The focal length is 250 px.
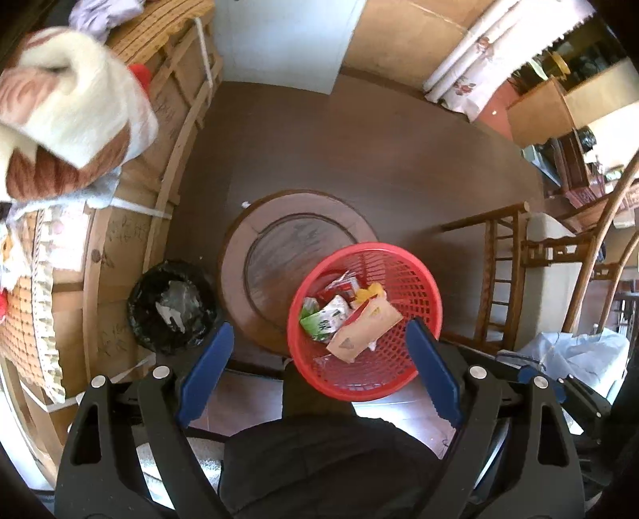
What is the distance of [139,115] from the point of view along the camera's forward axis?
26.2 cm

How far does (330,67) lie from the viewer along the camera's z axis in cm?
75.6

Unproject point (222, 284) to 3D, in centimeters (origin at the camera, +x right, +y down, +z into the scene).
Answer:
(-18.4, 5.3, 43.7)

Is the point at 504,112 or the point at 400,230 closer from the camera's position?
the point at 400,230

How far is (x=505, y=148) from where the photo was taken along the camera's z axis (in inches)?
46.93

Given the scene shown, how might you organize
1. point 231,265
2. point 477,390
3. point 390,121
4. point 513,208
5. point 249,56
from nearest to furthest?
1. point 477,390
2. point 231,265
3. point 513,208
4. point 249,56
5. point 390,121

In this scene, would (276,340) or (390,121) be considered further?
(390,121)

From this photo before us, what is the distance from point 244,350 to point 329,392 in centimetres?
63.5

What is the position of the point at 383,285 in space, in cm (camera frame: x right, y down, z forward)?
(11.2, 5.1, 42.2)

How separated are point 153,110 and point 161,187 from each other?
244mm

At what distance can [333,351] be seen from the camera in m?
0.37

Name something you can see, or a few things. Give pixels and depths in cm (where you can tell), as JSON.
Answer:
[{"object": "wooden chair", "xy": [503, 280]}, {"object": "black bin", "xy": [172, 306], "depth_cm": 64.6}, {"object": "tan cardboard packet", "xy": [366, 325], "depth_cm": 36.7}, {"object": "dark brown round table", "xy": [283, 259], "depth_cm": 45.9}, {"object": "yellow scrap", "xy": [370, 292], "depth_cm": 39.3}]

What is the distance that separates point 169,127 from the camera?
1.861ft

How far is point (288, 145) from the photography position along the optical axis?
889 millimetres

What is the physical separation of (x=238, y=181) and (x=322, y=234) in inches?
21.06

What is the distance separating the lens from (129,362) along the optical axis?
517 mm

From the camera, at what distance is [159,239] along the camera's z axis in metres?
0.71

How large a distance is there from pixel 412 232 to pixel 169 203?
3.110 feet
